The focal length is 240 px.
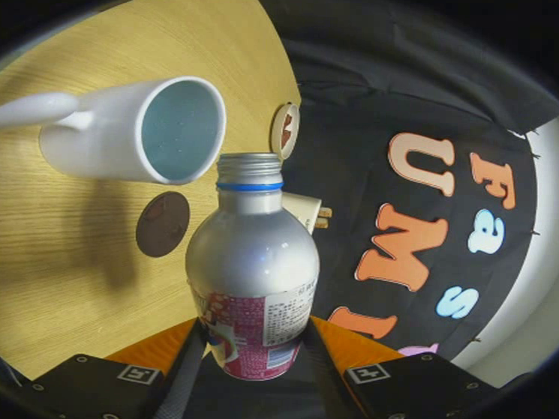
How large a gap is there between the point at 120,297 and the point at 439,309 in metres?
0.982

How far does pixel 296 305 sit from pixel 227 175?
7.6cm

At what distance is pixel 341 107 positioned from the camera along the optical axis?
0.847m

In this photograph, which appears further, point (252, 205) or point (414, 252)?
point (414, 252)

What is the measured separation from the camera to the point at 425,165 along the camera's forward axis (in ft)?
2.526

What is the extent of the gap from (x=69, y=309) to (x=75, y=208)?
105 mm

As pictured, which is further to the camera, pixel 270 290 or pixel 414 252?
pixel 414 252

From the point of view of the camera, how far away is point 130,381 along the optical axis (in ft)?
0.162

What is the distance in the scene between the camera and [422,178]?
767 millimetres

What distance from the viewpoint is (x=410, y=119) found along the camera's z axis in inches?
31.74

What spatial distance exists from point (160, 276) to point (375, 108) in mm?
965

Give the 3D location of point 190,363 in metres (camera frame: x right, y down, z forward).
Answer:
(-0.042, 0.088, 0.090)

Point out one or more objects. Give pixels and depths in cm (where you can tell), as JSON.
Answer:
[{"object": "wooden table", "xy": [25, 254]}, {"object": "dark round coaster", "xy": [163, 223], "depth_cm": 26.4}, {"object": "white cup", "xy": [122, 131], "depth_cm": 8.3}, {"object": "bottle", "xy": [253, 270], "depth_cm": 9.5}]

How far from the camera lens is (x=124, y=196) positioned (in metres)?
0.194

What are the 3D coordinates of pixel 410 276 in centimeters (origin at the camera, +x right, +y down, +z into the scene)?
(47.5, 25.8, 73.2)

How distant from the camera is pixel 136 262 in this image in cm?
22.6

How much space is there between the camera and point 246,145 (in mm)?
448
